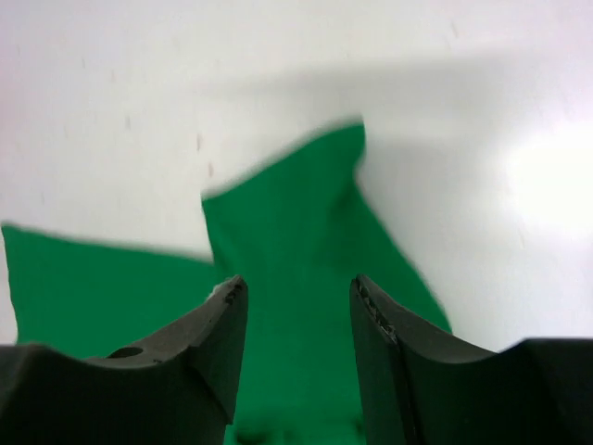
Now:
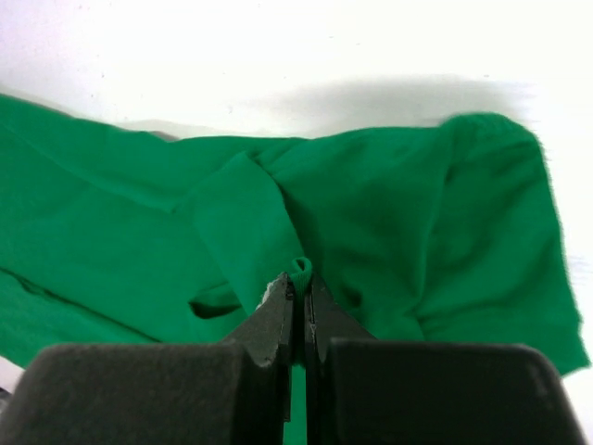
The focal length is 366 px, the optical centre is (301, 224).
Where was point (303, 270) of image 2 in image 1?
moved
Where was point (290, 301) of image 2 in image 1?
on the gripper
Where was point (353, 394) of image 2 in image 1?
on the gripper
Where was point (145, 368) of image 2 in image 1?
on the gripper
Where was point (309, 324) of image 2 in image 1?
on the gripper
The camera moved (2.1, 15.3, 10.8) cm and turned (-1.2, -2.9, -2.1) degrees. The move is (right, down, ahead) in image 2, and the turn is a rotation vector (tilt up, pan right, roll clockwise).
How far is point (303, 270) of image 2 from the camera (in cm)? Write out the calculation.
Same point in image 1: it moved, so can't triangulate
Depth ≈ 14.4 cm
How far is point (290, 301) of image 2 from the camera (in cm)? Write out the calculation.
Same point in image 1: it moves with the camera, so can't triangulate
Depth ≈ 11.2 cm
